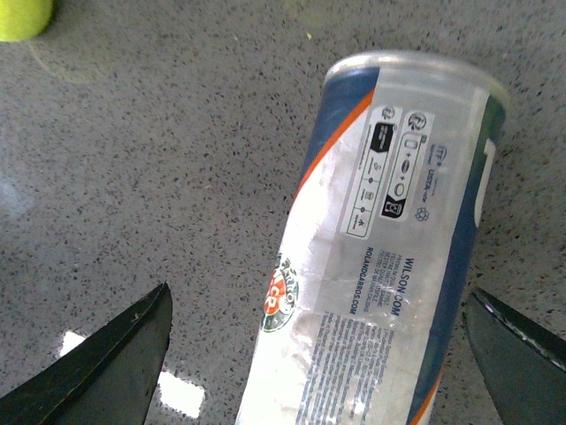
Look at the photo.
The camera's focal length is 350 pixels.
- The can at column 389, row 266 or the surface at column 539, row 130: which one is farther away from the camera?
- the surface at column 539, row 130
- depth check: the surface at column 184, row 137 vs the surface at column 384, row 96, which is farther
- the surface at column 184, row 137
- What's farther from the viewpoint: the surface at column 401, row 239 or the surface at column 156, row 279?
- the surface at column 156, row 279
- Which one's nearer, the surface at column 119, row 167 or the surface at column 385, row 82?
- the surface at column 385, row 82
